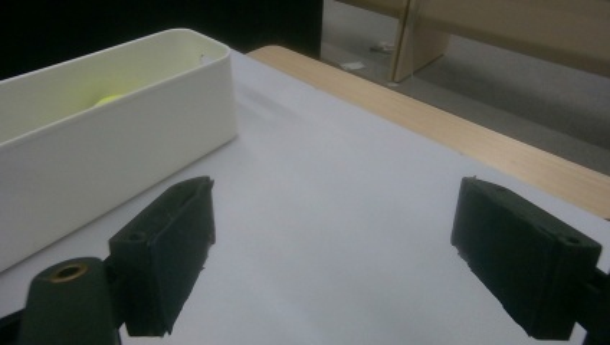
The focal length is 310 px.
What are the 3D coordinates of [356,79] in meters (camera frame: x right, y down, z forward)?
(0.081, -0.145, 0.491)

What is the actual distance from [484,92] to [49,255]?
1.940 metres

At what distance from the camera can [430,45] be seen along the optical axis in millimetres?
1807

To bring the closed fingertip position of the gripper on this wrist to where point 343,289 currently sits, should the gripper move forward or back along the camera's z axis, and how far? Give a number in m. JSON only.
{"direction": "forward", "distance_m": 0.112}

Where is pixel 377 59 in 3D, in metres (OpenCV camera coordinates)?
(0.461, -0.711, 1.971)

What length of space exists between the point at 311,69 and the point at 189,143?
0.286 m

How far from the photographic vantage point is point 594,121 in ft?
4.935

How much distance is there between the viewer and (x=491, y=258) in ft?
0.269

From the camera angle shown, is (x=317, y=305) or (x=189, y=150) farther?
(x=189, y=150)

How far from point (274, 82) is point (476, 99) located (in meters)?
1.568

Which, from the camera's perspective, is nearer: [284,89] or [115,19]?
[284,89]

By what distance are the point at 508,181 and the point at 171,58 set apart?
1.196 ft

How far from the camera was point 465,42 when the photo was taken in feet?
6.966

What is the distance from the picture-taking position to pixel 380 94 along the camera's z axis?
1.508ft

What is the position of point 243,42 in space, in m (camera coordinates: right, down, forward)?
(-0.283, -0.605, 1.453)

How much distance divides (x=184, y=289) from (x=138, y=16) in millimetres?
1302

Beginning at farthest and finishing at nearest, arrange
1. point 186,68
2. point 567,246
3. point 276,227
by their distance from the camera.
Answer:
point 186,68
point 276,227
point 567,246

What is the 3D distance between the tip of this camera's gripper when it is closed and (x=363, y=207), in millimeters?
172

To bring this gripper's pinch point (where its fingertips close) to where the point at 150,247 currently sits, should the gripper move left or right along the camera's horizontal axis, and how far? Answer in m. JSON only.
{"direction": "left", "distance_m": 0.039}

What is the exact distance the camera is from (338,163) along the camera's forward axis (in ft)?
1.041

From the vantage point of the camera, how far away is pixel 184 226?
0.075 m

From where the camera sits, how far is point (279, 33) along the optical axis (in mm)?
1458

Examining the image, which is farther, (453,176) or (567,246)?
(453,176)

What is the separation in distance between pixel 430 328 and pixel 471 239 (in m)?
0.147

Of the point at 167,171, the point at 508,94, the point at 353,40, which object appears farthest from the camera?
the point at 353,40

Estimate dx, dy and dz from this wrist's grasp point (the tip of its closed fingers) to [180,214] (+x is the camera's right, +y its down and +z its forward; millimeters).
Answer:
(-38, 3, -40)

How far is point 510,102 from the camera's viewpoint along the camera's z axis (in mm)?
1626
